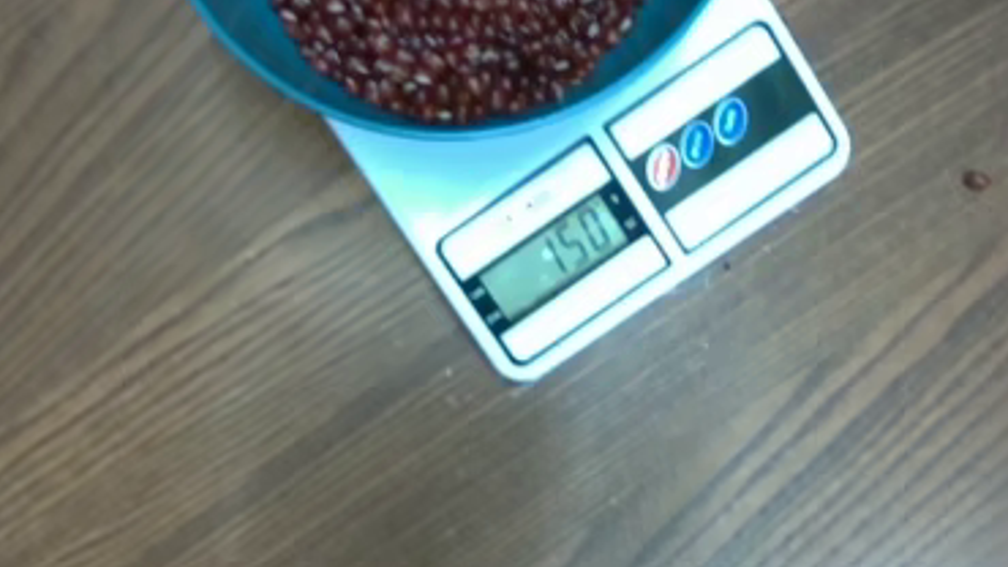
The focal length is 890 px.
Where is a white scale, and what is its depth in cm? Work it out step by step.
Location: (562, 219)
Endpoints: (419, 260), (780, 19)
Span in pixels = sqrt((780 - 419)^2 + (260 - 19)^2) = 434 px
Actual span: about 15.4 cm
Distance = focal length * actual span / span in pixels = 890 * 15.4 / 434 = 31.6 cm
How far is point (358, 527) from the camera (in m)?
0.35
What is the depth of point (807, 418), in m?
0.34
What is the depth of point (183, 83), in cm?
34.2
